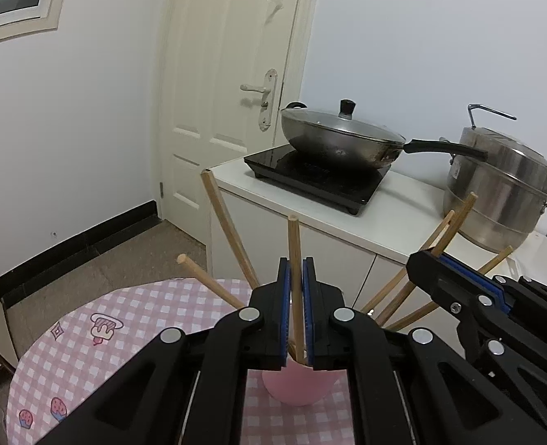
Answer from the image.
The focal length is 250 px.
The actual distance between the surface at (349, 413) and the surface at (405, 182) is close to 656 mm.
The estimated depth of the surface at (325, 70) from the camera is 743 mm.
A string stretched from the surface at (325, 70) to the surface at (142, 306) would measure 847 mm.
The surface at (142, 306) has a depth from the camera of 303 mm.
